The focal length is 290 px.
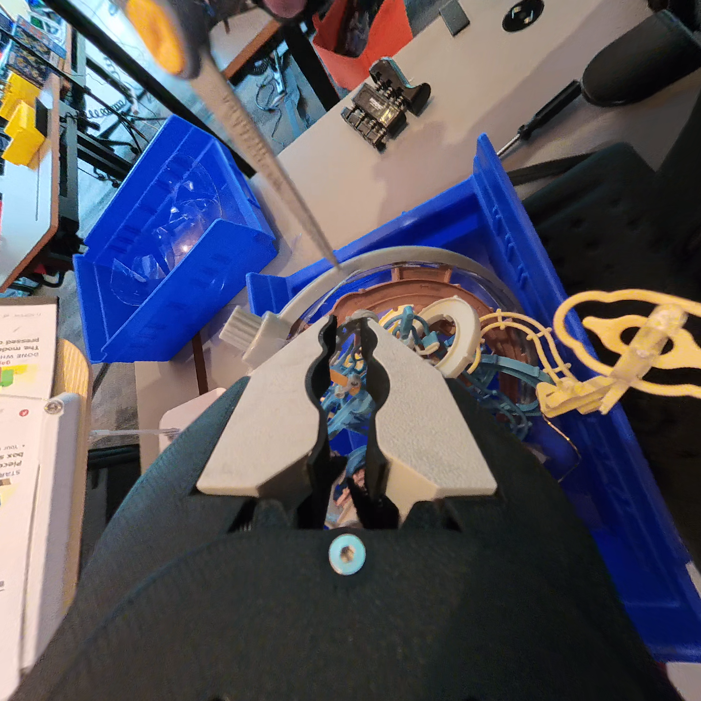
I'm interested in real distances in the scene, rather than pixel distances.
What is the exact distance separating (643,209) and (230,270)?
399mm

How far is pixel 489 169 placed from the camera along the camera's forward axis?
19.4 centimetres

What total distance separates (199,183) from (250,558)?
0.540 meters

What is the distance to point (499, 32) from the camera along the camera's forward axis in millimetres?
298

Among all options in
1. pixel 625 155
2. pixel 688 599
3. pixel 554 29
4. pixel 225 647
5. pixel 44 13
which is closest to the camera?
pixel 225 647

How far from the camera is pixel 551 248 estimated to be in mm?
234

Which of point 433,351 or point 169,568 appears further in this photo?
point 433,351

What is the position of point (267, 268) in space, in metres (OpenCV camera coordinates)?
(-0.115, -0.113, 0.407)

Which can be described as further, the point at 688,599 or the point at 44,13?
the point at 44,13

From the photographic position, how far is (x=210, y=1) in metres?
1.114

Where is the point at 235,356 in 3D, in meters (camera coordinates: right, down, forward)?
(-0.161, 0.009, 0.412)

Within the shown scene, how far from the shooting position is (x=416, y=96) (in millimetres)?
311

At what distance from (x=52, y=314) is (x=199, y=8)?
31.2 cm

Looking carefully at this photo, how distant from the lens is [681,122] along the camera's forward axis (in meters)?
0.222

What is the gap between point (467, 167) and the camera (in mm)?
294

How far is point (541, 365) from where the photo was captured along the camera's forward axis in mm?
191

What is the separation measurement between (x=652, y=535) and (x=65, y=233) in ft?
8.451
